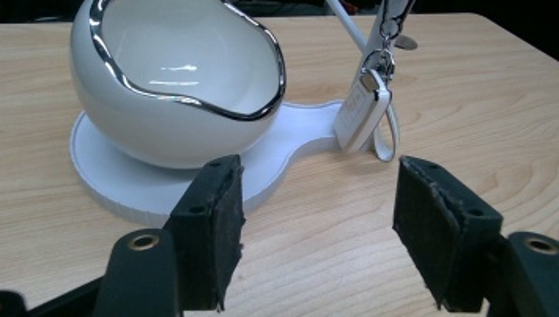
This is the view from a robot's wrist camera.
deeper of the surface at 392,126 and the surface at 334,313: The surface at 392,126.
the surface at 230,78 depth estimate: 11.2 inches.
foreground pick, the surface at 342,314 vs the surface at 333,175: The surface at 342,314.
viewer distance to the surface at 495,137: 14.0 inches.
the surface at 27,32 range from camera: 14.5 inches.
